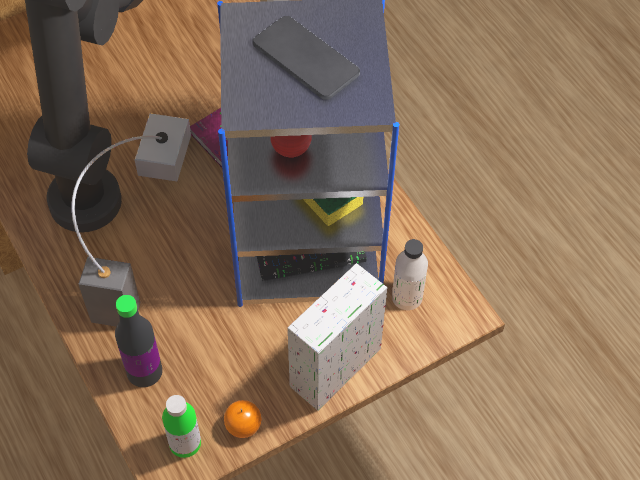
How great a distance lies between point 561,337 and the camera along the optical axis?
2.948 m

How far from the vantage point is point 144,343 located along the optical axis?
182.1 centimetres

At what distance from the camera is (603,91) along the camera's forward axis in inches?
133.05

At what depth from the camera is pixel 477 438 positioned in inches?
110.24

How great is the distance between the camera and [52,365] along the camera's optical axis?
2.899 metres

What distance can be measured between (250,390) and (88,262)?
34.0 cm

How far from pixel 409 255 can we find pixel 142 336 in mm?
446

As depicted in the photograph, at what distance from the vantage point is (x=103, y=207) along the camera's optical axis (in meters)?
2.087

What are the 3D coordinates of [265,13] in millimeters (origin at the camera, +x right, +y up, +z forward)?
(-81, 336, 1727)

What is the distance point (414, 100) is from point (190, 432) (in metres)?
1.772

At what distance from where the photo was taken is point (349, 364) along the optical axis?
74.47 inches

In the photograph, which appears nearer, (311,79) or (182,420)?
(311,79)

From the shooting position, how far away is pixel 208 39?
2.349 m

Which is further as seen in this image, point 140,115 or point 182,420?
point 140,115

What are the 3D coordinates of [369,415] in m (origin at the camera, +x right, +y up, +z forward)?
(0.120, -0.426, 2.831)

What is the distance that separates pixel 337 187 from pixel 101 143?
46.6 centimetres

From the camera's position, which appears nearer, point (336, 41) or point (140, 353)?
point (336, 41)

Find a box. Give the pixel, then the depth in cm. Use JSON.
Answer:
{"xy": [336, 336], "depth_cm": 175.5}
